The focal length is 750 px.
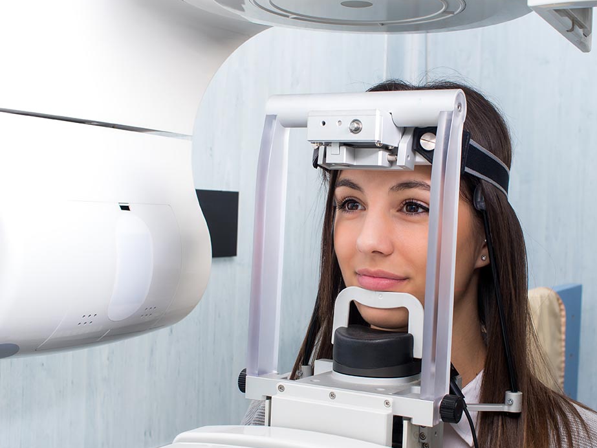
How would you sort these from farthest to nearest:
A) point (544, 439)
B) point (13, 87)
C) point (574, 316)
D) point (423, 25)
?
point (574, 316) > point (544, 439) > point (423, 25) > point (13, 87)

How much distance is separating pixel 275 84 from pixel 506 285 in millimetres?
1310

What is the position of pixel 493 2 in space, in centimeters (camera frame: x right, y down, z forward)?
(21, -24, 81)

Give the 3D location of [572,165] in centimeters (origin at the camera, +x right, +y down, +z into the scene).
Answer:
(107, -23, 290)

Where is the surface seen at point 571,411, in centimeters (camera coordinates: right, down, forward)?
(45, 31, 121)

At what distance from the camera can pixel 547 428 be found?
1126mm

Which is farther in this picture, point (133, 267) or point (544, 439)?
point (544, 439)

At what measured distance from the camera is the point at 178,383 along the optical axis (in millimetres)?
2060

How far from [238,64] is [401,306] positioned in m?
1.37

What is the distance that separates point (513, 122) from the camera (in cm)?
297

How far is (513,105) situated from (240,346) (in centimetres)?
152

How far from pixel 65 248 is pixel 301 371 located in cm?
48

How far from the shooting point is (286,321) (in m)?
2.54

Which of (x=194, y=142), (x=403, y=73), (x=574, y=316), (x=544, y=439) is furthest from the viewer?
(x=403, y=73)

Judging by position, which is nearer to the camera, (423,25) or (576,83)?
(423,25)

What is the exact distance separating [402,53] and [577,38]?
227 cm

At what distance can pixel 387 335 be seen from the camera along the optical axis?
0.93 meters

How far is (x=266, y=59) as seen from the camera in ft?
7.60

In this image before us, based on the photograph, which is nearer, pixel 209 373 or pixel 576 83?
pixel 209 373

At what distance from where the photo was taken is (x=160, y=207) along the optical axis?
917mm

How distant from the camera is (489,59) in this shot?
306 centimetres

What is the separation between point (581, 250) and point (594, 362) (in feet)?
1.42

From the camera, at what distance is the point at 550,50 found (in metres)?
2.94
